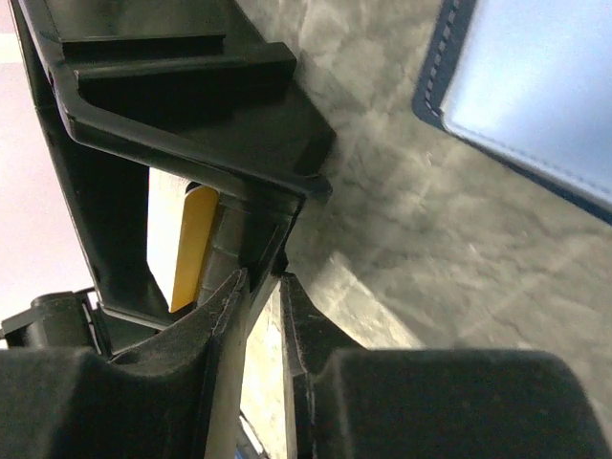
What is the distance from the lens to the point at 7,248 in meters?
0.62

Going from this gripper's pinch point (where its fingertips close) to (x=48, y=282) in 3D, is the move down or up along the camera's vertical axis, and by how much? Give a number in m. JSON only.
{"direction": "down", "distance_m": 0.074}

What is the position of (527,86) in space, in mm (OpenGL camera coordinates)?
(39, 26, -76)

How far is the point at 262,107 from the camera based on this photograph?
133 mm

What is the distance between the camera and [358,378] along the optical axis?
0.03 meters

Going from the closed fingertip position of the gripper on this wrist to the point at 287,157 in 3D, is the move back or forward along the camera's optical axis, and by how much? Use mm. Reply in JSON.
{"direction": "back", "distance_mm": 28}

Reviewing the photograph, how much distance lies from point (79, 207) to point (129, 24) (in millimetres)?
110

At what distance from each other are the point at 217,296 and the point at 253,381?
191 millimetres

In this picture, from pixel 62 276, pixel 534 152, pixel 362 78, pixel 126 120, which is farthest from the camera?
pixel 62 276

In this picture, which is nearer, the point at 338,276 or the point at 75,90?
the point at 75,90

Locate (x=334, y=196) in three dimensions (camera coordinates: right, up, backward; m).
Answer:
(0.010, 0.012, -0.150)

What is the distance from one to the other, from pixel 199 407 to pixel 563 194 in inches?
3.06

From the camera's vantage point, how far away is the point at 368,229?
0.459 feet

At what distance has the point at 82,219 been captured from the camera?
202 millimetres

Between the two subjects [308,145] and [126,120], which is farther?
[308,145]

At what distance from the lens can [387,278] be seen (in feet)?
0.46

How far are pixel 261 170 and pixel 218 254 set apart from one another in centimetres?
4.6

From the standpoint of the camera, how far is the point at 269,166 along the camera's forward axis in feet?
0.36

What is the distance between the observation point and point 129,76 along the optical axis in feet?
0.37

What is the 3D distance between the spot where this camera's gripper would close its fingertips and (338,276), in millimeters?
31

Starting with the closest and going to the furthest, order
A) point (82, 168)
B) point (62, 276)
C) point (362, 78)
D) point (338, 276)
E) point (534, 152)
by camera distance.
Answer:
1. point (534, 152)
2. point (362, 78)
3. point (338, 276)
4. point (82, 168)
5. point (62, 276)

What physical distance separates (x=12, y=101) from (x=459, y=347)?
634 millimetres

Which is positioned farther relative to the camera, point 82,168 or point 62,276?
point 62,276

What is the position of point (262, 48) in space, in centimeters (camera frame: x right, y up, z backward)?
(-1.5, 6.3, -14.2)

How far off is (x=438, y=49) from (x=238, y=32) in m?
0.08

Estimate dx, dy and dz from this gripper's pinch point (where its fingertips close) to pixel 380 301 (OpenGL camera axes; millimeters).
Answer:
(41, -7, 4)

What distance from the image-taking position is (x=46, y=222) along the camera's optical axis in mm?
638
